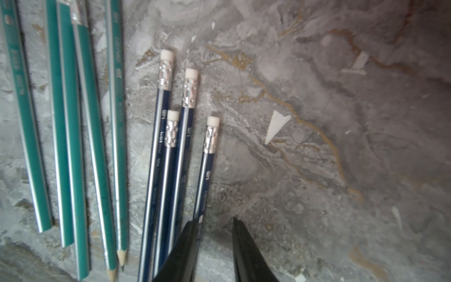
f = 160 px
lateral gap to the dark pencils near (x=172, y=145) (centimetres; positive means right) = -2.7
gripper-frame vertical shift to the dark pencils near (x=172, y=145) (centimetres; use signs: + is down) = -4.3
